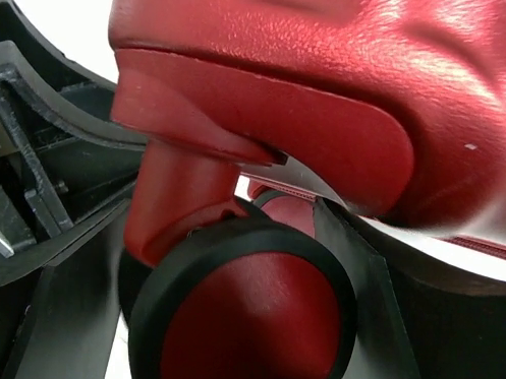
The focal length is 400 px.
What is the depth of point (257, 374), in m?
0.09
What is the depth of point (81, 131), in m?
0.16
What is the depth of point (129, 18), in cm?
8.1
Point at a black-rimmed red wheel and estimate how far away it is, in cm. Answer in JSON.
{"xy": [247, 310], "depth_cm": 9.0}
